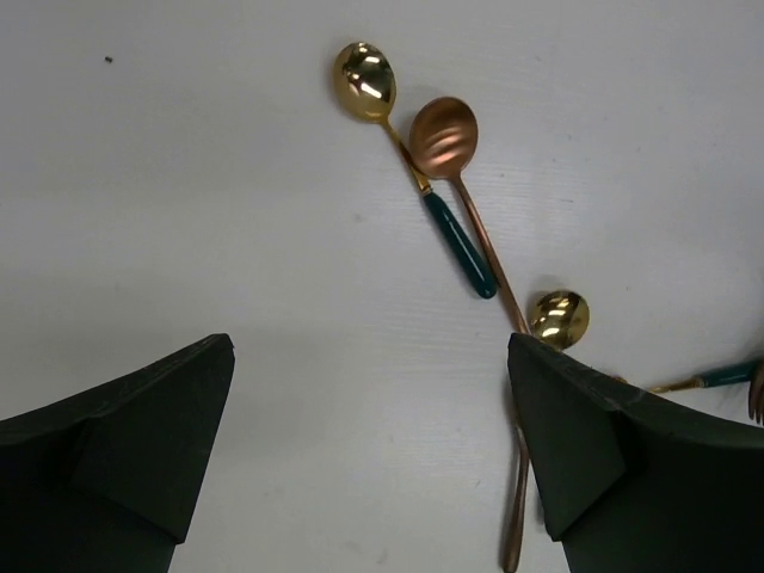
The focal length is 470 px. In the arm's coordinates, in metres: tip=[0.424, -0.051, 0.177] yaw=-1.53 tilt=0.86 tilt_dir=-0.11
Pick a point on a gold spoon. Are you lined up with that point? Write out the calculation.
Gold spoon: at (363, 78)
Spot straight below the gripper: (334, 308)
Gap right in the image ≈ 0.017 m
Gap up in the image ≈ 0.140 m
Image right, in the arm's axes = (cos(yaw), sin(yaw)) = (cos(-1.53), sin(-1.53)) = (0.041, -0.999)
Image up, in the arm's axes = (-sin(yaw), cos(yaw)) = (0.999, 0.041)
Move = gap right × image right + gap up × image up = 0.017 × (0.041, -0.999) + 0.140 × (0.999, 0.041) = (0.141, -0.011) m
New position = tip + move = (0.424, -0.051) + (0.141, -0.011) = (0.565, -0.062) m
Distance to move = √(0.141² + (-0.011)²) = 0.141 m
Lined up (within 0.02 m)? 0.141 ≥ 0.02, so no
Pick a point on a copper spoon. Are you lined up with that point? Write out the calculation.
Copper spoon: at (444, 133)
Spot straight below the gripper: (334, 308)
Gap right in the image ≈ 0.066 m
Gap up in the image ≈ 0.108 m
Image right, in the arm's axes = (cos(yaw), sin(yaw)) = (cos(-1.53), sin(-1.53)) = (0.041, -0.999)
Image up, in the arm's axes = (-sin(yaw), cos(yaw)) = (0.999, 0.041)
Move = gap right × image right + gap up × image up = 0.066 × (0.041, -0.999) + 0.108 × (0.999, 0.041) = (0.111, -0.062) m
New position = tip + move = (0.424, -0.051) + (0.111, -0.062) = (0.535, -0.113) m
Distance to move = √(0.111² + (-0.062)²) = 0.127 m
Lined up (within 0.02 m)? 0.127 ≥ 0.02, so no
